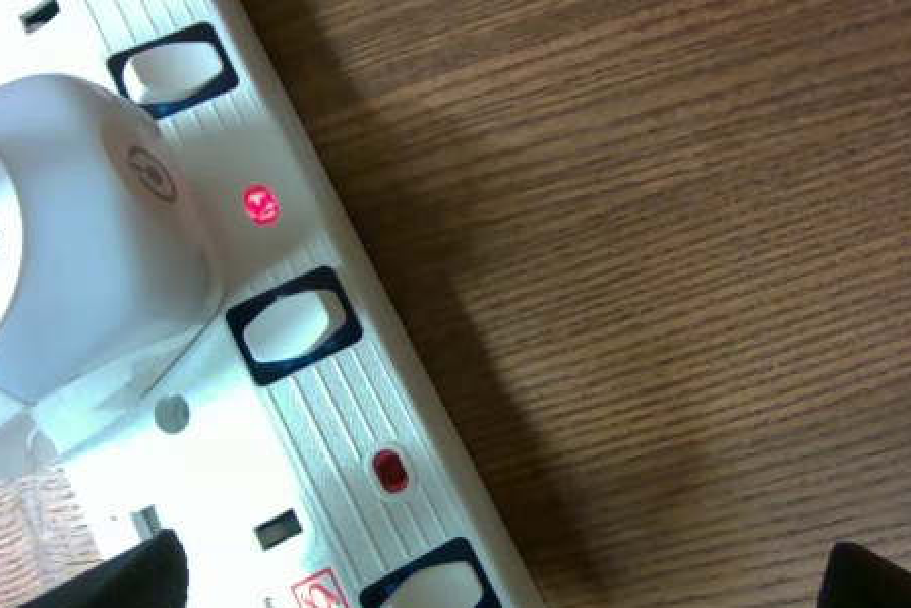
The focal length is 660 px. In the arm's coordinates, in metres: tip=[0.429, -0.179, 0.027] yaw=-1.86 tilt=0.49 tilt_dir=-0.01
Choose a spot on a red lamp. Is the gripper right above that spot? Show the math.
Red lamp: at (259, 208)
Where the gripper would land: (530, 515)
Offset right in the image ≈ -0.047 m
Offset up in the image ≈ 0.058 m
Image right, in the arm's axes = (cos(yaw), sin(yaw)) = (cos(-1.86), sin(-1.86)) = (-0.285, -0.958)
Image up, in the arm's axes = (-sin(yaw), cos(yaw)) = (0.958, -0.285)
Move = offset right * image right + offset up * image up = -0.047 * (-0.285, -0.958) + 0.058 * (0.958, -0.285) = (0.069, 0.028) m
Target = tip + move = (0.429, -0.179) + (0.069, 0.028) = (0.498, -0.151) m
Length of the move = sqrt(0.069^2 + 0.028^2) = 0.074 m
Lined up (within 0.02 m)? 0.074 >= 0.02, so no
